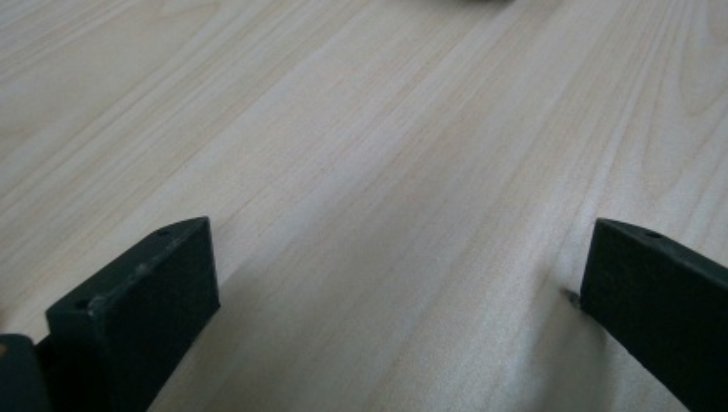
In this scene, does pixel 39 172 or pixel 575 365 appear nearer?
pixel 575 365

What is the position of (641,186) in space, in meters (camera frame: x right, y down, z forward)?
(0.084, -0.006, 0.112)

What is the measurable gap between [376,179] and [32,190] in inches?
4.06

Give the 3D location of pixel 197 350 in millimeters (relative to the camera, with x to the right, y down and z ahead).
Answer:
(-41, 35, 92)

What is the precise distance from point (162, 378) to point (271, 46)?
0.116 metres

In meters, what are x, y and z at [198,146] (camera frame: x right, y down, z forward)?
(-0.052, -0.019, 0.119)

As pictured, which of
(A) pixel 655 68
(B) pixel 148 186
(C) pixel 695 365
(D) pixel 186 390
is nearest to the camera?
(C) pixel 695 365

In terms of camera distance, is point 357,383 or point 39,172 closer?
point 357,383

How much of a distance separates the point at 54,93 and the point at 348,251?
0.386 ft

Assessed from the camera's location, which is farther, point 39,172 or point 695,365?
point 39,172

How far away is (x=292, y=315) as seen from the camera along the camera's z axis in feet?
0.315

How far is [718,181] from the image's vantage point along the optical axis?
11.3 centimetres

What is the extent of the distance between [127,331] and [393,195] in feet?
0.242

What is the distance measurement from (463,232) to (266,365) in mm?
62

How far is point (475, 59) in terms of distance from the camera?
13.6cm

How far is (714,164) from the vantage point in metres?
0.116

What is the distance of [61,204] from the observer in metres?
0.110

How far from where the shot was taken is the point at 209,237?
80mm

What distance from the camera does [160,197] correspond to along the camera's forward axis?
0.111 m

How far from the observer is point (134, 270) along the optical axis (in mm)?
61

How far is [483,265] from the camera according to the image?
4.00 inches

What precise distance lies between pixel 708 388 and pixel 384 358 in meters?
0.059

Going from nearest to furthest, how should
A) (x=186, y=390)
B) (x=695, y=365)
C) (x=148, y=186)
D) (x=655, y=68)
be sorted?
(x=695, y=365)
(x=186, y=390)
(x=148, y=186)
(x=655, y=68)
